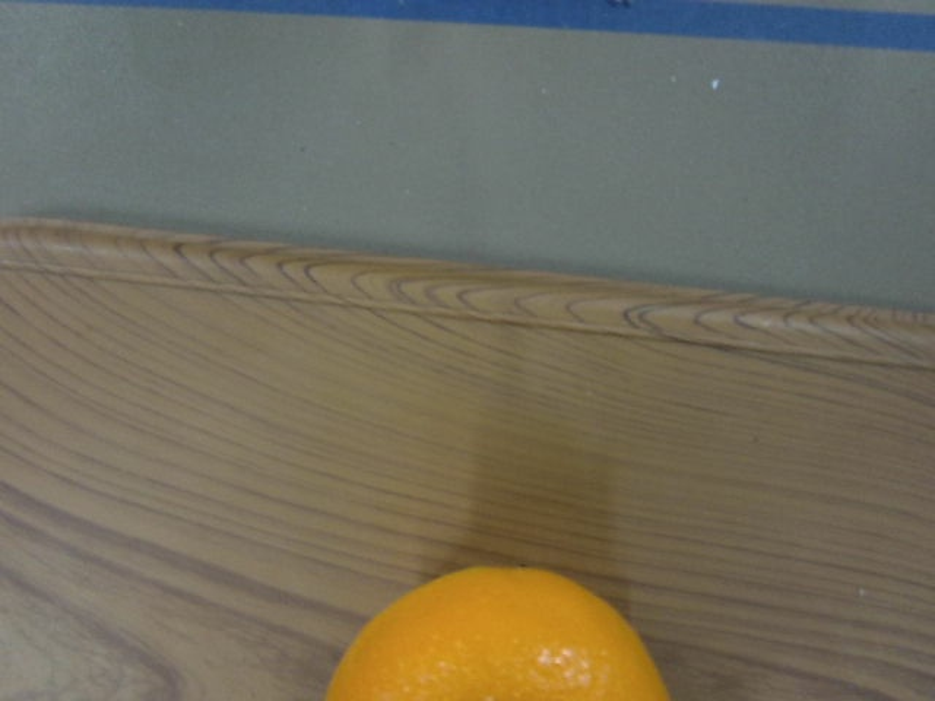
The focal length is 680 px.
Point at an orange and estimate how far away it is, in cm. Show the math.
Location: (482, 634)
Opposite edges: (360, 633), (636, 633)
Size in the image = 636 - 360 = 276 px
True size ≈ 5.5 cm
Distance = focal length * true size / size in the image = 680 * 5.5 / 276 = 13.6 cm
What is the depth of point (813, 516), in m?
0.169
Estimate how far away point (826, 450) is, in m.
0.169
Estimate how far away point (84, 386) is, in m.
0.170
